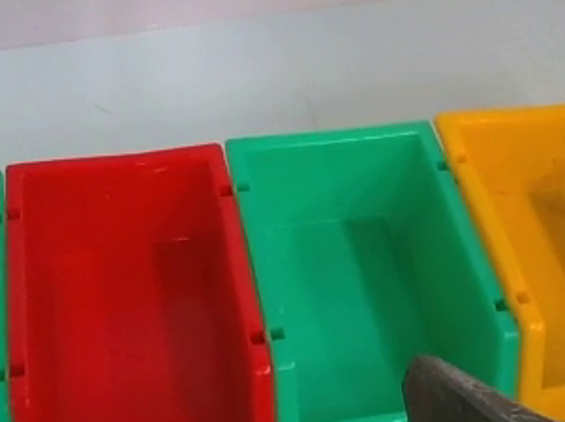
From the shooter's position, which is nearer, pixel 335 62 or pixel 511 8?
pixel 335 62

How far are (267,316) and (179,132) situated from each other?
0.213 meters

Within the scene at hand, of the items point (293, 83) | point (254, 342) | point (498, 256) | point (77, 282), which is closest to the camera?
point (254, 342)

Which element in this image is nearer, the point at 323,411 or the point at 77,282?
the point at 323,411

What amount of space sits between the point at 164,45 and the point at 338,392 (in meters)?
0.307

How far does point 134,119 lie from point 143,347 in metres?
0.184

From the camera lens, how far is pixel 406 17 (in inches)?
24.19

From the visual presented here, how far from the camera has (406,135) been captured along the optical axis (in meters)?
0.434

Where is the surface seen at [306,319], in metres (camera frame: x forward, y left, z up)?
(0.438, -0.014, -0.065)

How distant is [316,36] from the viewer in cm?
59.3

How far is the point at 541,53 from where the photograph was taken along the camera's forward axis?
1.976ft

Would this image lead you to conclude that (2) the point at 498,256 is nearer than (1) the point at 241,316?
No

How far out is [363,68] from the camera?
576mm

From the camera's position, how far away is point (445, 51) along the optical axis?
0.595 m

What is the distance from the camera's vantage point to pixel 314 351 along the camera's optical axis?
42.5 cm

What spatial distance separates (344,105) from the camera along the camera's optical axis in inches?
21.71

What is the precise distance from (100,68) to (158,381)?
263 mm

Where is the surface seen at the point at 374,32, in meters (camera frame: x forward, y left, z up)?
(0.601, -0.070, 0.138)

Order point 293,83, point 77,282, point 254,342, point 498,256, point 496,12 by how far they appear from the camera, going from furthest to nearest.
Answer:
point 496,12 → point 293,83 → point 77,282 → point 498,256 → point 254,342

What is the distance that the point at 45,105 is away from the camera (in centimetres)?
52.7

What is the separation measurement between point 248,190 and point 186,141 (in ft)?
0.440

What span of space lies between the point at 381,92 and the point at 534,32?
0.145 metres

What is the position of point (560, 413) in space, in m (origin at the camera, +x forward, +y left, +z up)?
(0.373, -0.138, -0.102)
